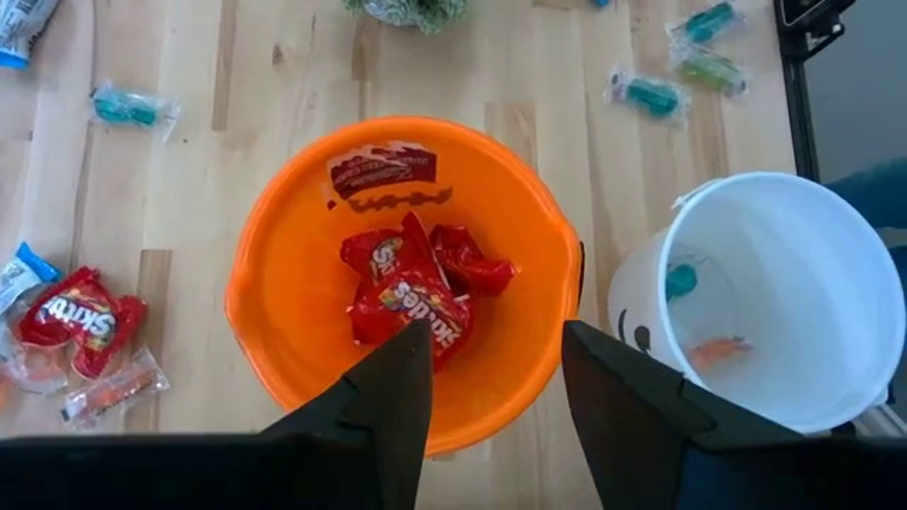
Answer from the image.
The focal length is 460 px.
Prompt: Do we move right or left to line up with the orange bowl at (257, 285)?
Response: left

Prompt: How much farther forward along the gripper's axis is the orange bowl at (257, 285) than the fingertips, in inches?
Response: ~4 inches

